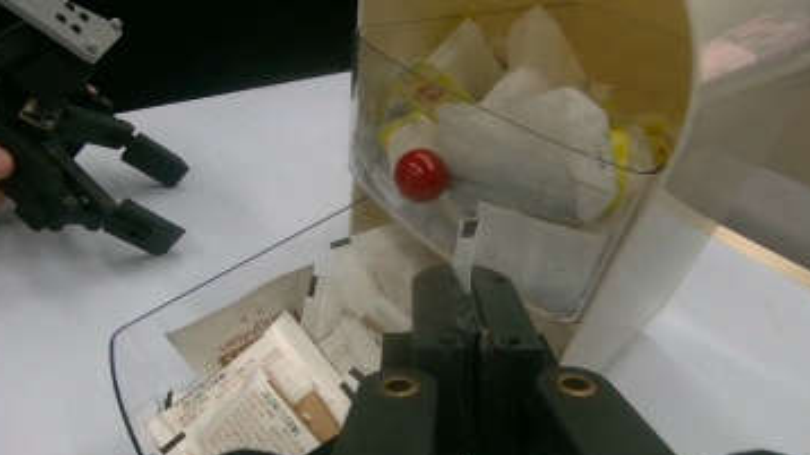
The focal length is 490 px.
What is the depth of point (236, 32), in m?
0.585
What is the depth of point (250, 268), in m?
0.211
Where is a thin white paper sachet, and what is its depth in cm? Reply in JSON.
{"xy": [213, 338], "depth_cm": 21.3}
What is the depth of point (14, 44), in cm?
24.1
